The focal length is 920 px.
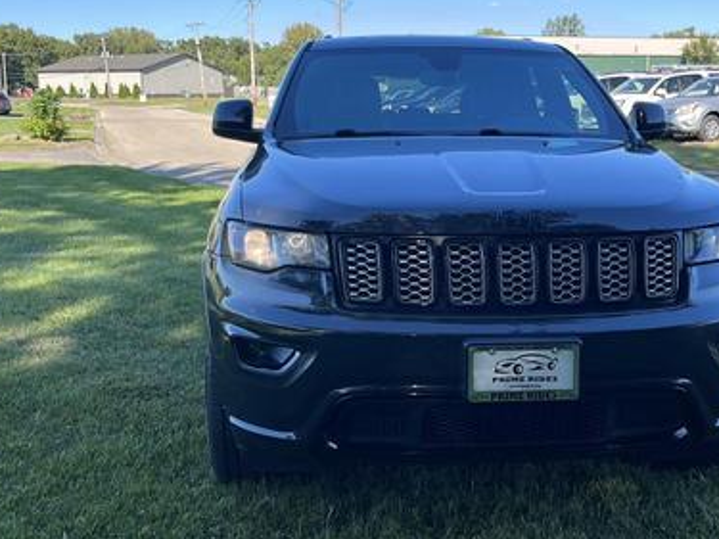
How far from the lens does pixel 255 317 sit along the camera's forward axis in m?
2.62

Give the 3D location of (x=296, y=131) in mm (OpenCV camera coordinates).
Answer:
(-258, -567, 3808)

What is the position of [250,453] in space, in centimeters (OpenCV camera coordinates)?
(-32, 55, 279)

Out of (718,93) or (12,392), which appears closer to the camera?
(12,392)

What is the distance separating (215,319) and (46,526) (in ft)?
2.94

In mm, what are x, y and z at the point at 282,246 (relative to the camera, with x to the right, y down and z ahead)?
(-218, -67, 2675)

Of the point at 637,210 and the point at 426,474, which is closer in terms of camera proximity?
the point at 637,210

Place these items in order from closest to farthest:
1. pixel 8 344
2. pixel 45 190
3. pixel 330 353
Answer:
pixel 330 353, pixel 8 344, pixel 45 190

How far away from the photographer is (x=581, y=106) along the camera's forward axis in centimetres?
401

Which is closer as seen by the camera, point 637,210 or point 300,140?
point 637,210

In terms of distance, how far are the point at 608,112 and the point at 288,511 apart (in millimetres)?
2172

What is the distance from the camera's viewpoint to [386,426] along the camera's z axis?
8.50 feet

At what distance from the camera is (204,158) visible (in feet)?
71.2

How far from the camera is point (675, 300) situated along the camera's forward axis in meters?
2.62

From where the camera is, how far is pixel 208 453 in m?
3.55

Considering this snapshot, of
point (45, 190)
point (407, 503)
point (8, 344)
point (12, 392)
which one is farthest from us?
point (45, 190)

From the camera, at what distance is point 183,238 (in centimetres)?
861

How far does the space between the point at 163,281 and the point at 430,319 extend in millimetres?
4317

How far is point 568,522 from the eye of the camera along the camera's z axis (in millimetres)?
3019

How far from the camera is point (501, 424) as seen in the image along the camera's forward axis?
257 cm

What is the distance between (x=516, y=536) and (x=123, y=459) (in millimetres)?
1494

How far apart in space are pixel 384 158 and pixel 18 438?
6.08ft

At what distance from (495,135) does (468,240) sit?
1239 millimetres
